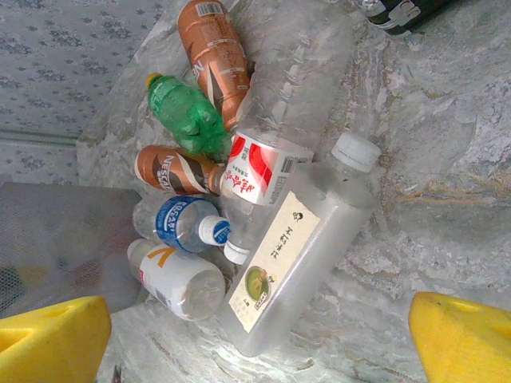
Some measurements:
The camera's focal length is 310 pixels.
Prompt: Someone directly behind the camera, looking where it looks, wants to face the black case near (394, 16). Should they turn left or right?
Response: right

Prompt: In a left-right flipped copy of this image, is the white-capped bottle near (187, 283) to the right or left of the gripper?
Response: right

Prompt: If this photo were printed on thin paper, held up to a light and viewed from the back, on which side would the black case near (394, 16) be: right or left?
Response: left

